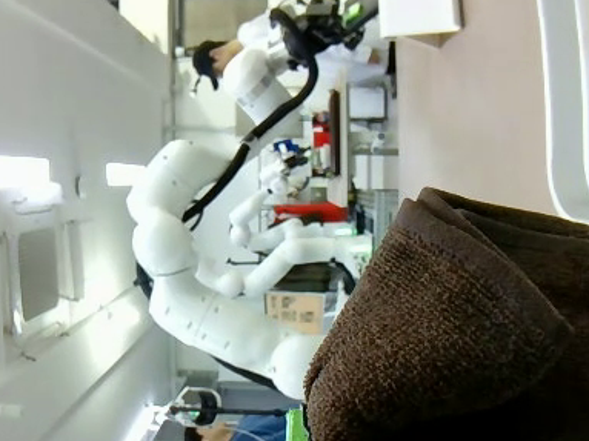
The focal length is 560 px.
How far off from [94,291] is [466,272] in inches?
162.25

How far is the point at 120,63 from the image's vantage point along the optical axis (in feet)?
15.048

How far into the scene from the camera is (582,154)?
371 millimetres

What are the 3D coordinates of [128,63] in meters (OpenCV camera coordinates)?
(-1.461, -1.449, 4.814)

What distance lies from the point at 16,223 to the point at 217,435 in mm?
1599

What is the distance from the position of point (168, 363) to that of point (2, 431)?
3114mm

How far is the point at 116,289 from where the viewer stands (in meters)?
4.368

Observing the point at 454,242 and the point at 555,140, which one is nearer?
the point at 454,242

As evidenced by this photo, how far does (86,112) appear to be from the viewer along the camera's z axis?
3.879 meters

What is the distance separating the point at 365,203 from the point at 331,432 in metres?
2.505

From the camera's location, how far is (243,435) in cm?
238.6

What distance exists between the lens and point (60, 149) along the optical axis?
3.439 m

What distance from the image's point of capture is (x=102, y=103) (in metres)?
4.157

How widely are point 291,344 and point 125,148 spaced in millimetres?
4145

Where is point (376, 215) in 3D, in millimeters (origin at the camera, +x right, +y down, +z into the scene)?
(348, -23, 2376)

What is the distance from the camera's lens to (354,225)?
113.54 inches

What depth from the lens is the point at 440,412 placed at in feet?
0.377

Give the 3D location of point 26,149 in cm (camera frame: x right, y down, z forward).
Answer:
(-152.4, -43.9, 297.3)

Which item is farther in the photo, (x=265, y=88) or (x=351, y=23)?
(x=265, y=88)

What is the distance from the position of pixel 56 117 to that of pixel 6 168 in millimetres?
745

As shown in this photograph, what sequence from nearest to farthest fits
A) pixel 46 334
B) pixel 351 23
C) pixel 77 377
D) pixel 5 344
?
pixel 351 23
pixel 5 344
pixel 46 334
pixel 77 377

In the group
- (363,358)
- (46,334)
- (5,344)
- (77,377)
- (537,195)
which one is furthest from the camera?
(77,377)

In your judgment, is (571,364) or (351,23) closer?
(571,364)
